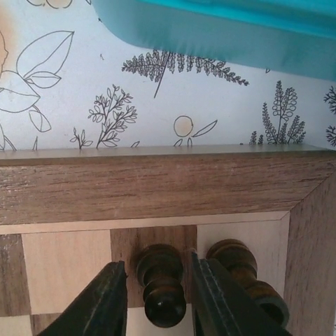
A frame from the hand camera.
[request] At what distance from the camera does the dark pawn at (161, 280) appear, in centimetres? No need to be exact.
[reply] I'd estimate 9 centimetres.
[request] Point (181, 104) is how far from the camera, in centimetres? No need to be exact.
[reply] 12 centimetres.
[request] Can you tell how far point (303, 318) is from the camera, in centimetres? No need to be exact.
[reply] Depth: 12 centimetres.
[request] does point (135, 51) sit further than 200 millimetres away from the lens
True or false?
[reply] false
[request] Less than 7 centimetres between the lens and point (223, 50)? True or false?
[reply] false
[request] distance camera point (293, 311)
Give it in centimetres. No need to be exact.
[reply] Estimated at 12 centimetres.
